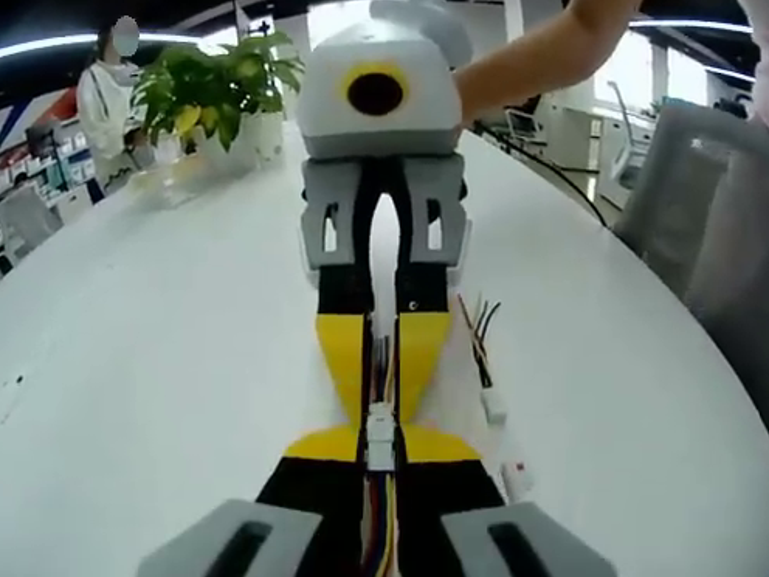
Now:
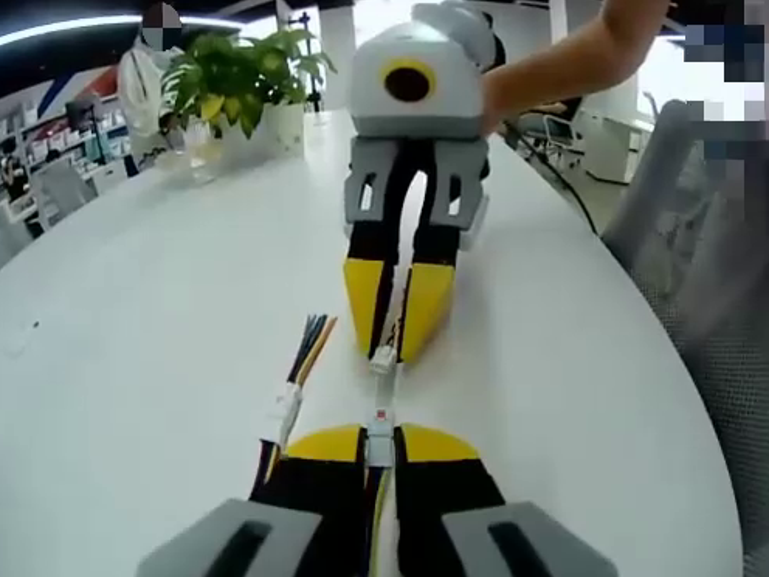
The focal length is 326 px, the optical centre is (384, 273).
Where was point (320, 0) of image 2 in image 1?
[274, 10]
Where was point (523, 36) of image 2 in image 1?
[478, 33]
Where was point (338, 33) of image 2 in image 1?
[294, 41]
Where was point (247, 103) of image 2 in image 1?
[224, 113]
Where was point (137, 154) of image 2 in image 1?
[102, 177]
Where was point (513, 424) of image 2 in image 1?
[603, 422]
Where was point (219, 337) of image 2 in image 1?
[260, 383]
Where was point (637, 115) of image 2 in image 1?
[597, 103]
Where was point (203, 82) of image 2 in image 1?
[175, 94]
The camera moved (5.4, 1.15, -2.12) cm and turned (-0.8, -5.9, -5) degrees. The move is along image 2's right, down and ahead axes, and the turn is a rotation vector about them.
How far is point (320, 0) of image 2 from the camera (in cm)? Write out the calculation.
Match in image 1: (274, 10)
Lens distortion: too large to triangulate
Estimated depth ≈ 394.3 cm
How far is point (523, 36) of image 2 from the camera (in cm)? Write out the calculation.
Match in image 1: (478, 33)
Lens distortion: too large to triangulate
Estimated depth ≈ 384.4 cm
